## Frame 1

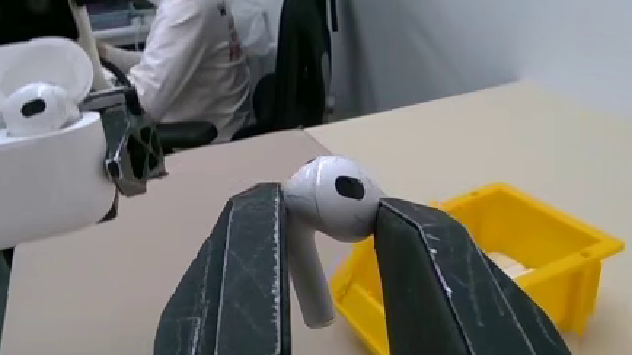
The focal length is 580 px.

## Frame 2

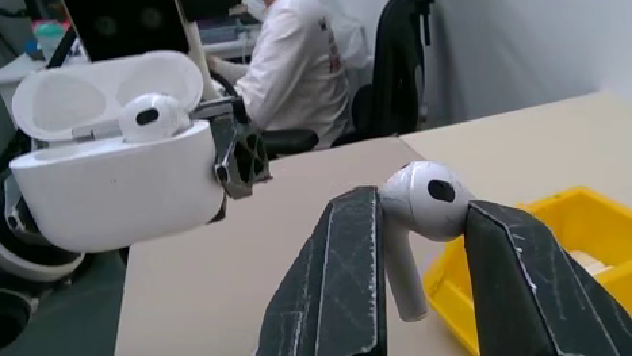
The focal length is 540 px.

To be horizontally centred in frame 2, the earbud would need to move right.
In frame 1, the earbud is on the left.
